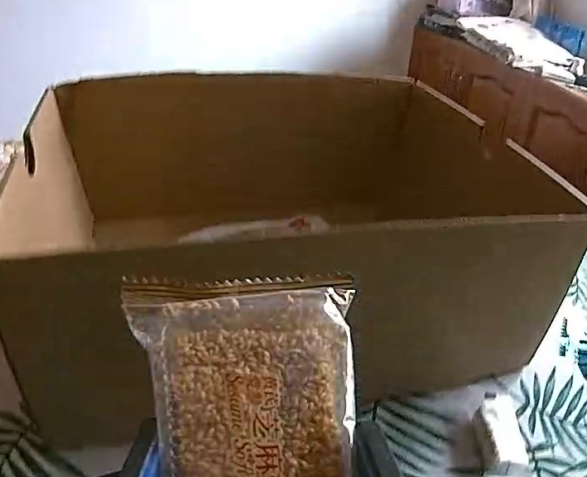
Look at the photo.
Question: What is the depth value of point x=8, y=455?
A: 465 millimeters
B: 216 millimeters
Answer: B

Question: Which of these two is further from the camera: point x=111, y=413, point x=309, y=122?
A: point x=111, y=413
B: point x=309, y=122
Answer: B

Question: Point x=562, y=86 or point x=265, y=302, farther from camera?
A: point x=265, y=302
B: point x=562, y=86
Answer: B

